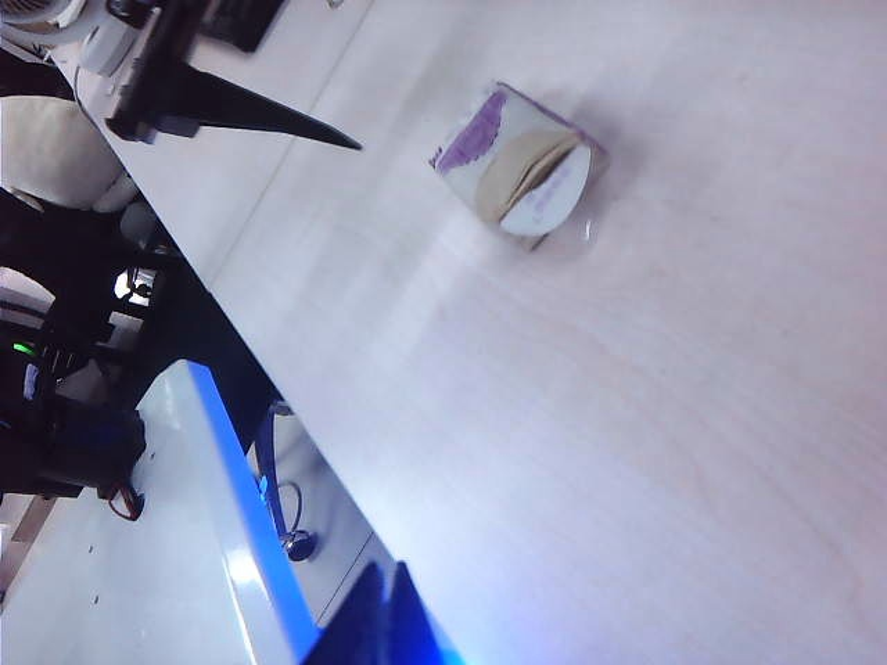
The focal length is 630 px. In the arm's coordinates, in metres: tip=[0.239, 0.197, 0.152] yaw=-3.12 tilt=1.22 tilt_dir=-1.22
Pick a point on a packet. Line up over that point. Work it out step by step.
Packet: at (521, 166)
Where the gripper would land: (726, 645)
Offset right in the picture ≈ -0.034 m
Offset up in the picture ≈ 0.178 m
Picture right, in the arm's axes = (cos(yaw), sin(yaw)) = (cos(-3.12), sin(-3.12)) = (-1.000, -0.022)
Picture up, in the arm's axes = (-sin(yaw), cos(yaw)) = (0.022, -1.000)
Move = offset right × picture right + offset up × picture up = -0.034 × (-1.000, -0.022) + 0.178 × (0.022, -1.000) = (0.038, -0.177) m
Goal = tip + move = (0.239, 0.197) + (0.038, -0.177) = (0.277, 0.020) m
Length of the move = √(0.038² + (-0.177)²) = 0.181 m
Already lined up (within 0.02 m)? 0.181 ≥ 0.02, so no
